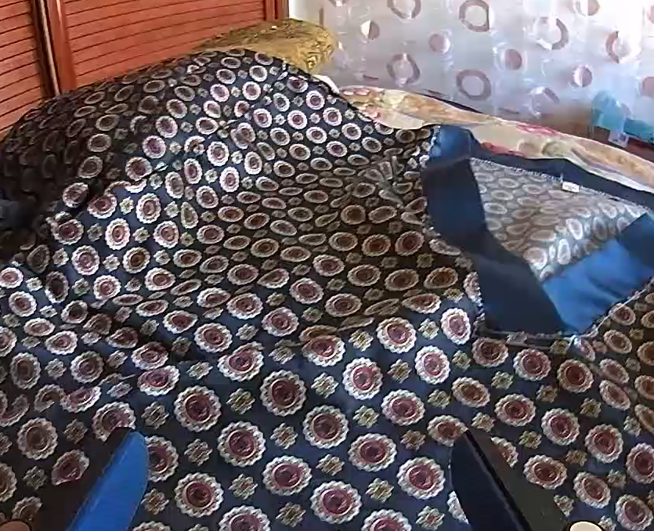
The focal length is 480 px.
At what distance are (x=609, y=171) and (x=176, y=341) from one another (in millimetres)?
1213

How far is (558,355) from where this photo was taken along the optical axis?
180 mm

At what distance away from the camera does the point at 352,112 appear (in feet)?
1.292

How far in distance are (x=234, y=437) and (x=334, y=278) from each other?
104 millimetres

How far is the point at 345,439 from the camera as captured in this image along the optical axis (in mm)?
155

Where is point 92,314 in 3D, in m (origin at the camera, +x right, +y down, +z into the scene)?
(-0.113, 0.022, 0.217)

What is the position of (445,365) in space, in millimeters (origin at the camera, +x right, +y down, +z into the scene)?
(46, 38, 182)

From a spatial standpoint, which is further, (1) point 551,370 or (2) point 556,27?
(2) point 556,27

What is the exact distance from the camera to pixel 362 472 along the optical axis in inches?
5.70

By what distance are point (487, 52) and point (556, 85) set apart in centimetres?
31.6

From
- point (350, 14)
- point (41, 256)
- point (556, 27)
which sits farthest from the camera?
point (350, 14)

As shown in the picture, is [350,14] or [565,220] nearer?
[565,220]

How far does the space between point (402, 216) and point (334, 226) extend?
0.040 meters

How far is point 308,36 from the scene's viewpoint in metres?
0.436

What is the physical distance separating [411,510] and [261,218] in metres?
0.194

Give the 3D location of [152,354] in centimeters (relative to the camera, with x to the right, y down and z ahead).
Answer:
(-7.4, 3.7, 19.7)

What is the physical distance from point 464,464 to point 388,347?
81 mm

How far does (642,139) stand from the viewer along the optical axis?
1536 mm

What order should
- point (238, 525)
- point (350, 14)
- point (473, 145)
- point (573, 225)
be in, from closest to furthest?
point (238, 525) → point (573, 225) → point (473, 145) → point (350, 14)

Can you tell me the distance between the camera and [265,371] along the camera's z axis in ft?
0.544

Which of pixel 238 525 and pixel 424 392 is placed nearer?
pixel 238 525

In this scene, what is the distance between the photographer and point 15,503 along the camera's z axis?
123mm

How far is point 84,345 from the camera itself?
194 millimetres
